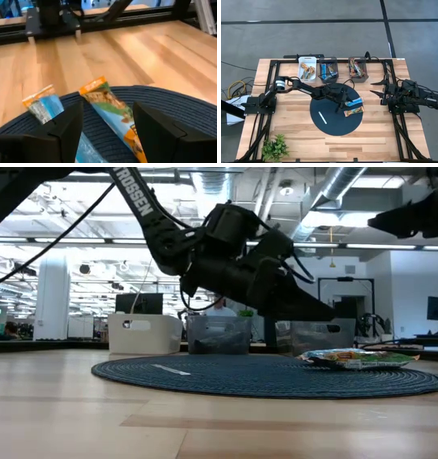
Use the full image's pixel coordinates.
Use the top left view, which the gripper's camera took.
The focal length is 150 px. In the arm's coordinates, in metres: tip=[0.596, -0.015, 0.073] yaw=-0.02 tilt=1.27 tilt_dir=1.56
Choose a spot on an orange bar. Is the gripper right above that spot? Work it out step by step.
Orange bar: pixel (113, 110)
Spot straight below the gripper: (108, 151)
Error right in the picture ≈ 0.008 m
Error up in the picture ≈ 0.036 m
Picture right, in the arm's axes = (cos(yaw), sin(yaw)) = (cos(-0.02), sin(-0.02)) = (1.000, -0.020)
Picture up, in the arm's axes = (-sin(yaw), cos(yaw)) = (0.020, 1.000)
Move = error right · picture right + error up · picture up = 0.008 · (1.000, -0.020) + 0.036 · (0.020, 1.000) = (0.009, 0.036) m
Target = tip + move = (0.596, -0.015) + (0.009, 0.036) = (0.605, 0.021) m
Distance to move = √(0.009² + 0.036²) = 0.037 m
Lined up (within 0.02 m)? 0.037 ≥ 0.02, so no
